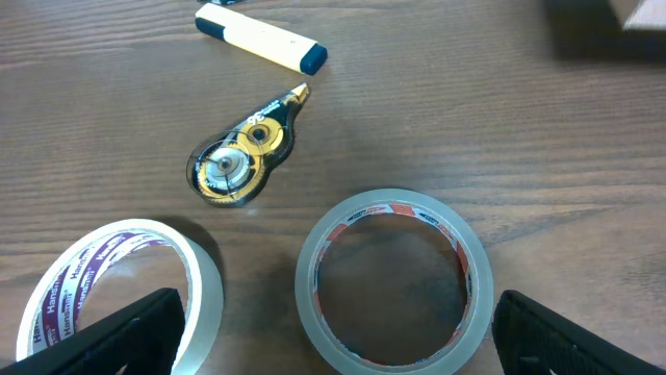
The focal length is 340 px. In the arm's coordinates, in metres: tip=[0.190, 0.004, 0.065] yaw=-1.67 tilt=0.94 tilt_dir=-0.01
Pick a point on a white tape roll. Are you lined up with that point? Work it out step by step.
White tape roll: at (387, 201)
Spot straight below the gripper: (352, 331)
Error right in the picture ~ 0.021 m
Error up in the picture ~ 0.062 m
Picture right, in the arm's axes = (cos(yaw), sin(yaw)) = (cos(-1.67), sin(-1.67)) = (-0.099, -0.995)
Picture up, in the arm's axes = (-sin(yaw), cos(yaw)) = (0.995, -0.099)
Move = error right * picture right + error up * picture up = 0.021 * (-0.099, -0.995) + 0.062 * (0.995, -0.099) = (0.060, -0.027) m
Target = tip + move = (0.190, 0.004) + (0.060, -0.027) = (0.250, -0.023) m
Length of the move = sqrt(0.060**2 + (-0.027)**2) = 0.066 m
Lined up (within 0.02 m)? 0.066 >= 0.02, so no
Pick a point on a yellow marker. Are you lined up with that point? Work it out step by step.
Yellow marker: at (281, 46)
Spot straight below the gripper: (352, 331)
Error right in the picture ~ -0.047 m
Error up in the picture ~ 0.188 m
Picture right, in the arm's axes = (cos(yaw), sin(yaw)) = (cos(-1.67), sin(-1.67)) = (-0.099, -0.995)
Picture up, in the arm's axes = (-sin(yaw), cos(yaw)) = (0.995, -0.099)
Move = error right * picture right + error up * picture up = -0.047 * (-0.099, -0.995) + 0.188 * (0.995, -0.099) = (0.192, 0.028) m
Target = tip + move = (0.190, 0.004) + (0.192, 0.028) = (0.382, 0.032) m
Length of the move = sqrt(0.192**2 + 0.028**2) = 0.194 m
Lined up (within 0.02 m)? 0.194 >= 0.02, so no
